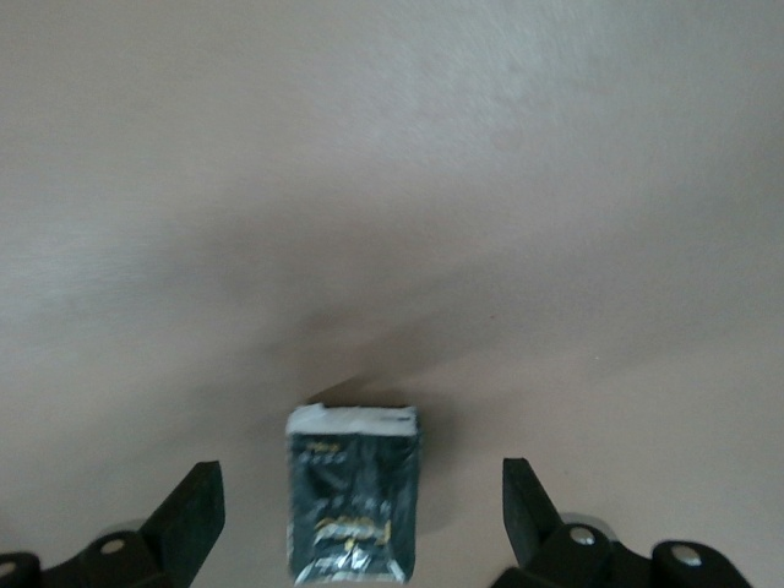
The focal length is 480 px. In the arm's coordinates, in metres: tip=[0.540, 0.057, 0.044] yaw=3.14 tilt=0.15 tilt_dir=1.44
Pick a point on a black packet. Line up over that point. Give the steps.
Black packet: at (352, 456)
Going straight down, the gripper lands at: (368, 425)
Error right in the picture ≈ -0.007 m
Error up in the picture ≈ -0.012 m
Picture right, in the arm's axes = (cos(yaw), sin(yaw)) = (cos(3.14), sin(3.14)) = (-1.000, 0.002)
Picture up, in the arm's axes = (-sin(yaw), cos(yaw)) = (-0.002, -1.000)
Move = error right × picture right + error up × picture up = -0.007 × (-1.000, 0.002) + (-0.012) × (-0.002, -1.000) = (0.007, 0.012) m
Target = tip + move = (0.540, 0.057) + (0.007, 0.012) = (0.547, 0.069) m
Distance to move = √(0.007² + 0.012²) = 0.014 m
Lined up already (within 0.02 m)? 0.014 < 0.02, so yes
